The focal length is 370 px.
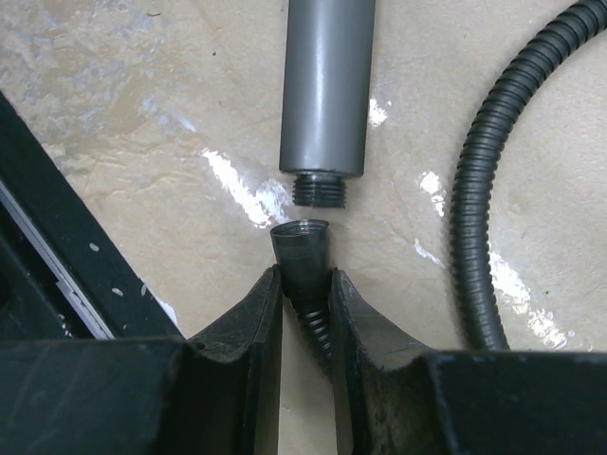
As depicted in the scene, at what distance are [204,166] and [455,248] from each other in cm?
10.7

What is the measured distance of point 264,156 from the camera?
0.15 m

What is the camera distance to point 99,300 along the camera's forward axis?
0.19 meters

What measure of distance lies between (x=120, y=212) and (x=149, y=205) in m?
0.01

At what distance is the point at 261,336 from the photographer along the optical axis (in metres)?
0.08

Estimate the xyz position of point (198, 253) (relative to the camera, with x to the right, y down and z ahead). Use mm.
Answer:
(-49, 9, 161)

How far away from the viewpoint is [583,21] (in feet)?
0.41

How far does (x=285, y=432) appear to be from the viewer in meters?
0.07

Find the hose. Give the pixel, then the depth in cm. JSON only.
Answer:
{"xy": [479, 190], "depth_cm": 13.2}

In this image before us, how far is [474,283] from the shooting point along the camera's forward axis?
13.4 centimetres

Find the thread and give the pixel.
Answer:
[320,189]

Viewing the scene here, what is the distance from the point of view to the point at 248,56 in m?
0.15

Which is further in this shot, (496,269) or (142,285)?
(142,285)

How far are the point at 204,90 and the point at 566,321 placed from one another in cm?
17.2

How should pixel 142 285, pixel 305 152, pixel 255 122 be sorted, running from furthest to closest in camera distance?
pixel 142 285
pixel 255 122
pixel 305 152

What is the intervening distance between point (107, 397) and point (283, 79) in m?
0.14

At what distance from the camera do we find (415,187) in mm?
146

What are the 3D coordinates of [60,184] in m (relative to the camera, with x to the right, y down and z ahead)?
(-0.122, -0.024, 0.180)

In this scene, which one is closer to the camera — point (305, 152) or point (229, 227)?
point (305, 152)
